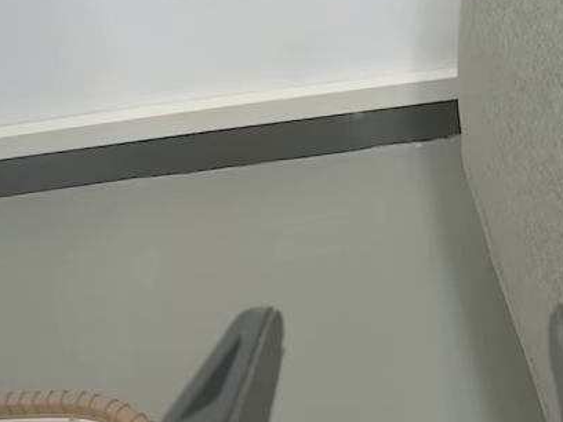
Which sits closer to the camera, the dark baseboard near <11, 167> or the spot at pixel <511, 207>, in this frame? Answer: The spot at pixel <511, 207> is closer.
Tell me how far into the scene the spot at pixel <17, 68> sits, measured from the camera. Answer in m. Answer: Depth: 0.577m.
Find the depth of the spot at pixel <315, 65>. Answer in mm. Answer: The depth is 560mm.
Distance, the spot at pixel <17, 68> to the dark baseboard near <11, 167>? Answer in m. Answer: 0.097m or so.
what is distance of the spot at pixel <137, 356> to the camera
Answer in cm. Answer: 50.3cm.
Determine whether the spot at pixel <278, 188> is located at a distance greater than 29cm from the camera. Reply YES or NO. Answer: YES
